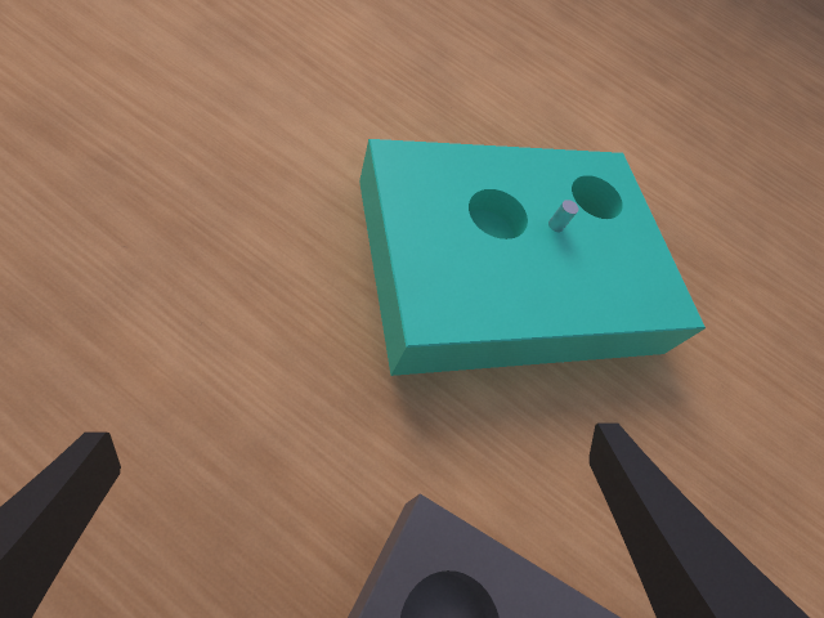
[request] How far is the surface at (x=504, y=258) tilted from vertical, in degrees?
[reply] 90
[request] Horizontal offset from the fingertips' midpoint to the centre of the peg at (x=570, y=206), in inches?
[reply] 5
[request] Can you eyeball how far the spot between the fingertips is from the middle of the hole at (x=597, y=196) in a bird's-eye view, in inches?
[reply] 6
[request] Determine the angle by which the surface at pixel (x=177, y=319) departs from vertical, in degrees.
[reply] 90
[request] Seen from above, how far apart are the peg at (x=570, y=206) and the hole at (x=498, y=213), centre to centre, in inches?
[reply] 1
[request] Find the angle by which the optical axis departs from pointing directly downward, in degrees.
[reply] 32
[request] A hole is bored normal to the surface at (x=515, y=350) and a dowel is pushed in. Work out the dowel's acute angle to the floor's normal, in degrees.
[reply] 90
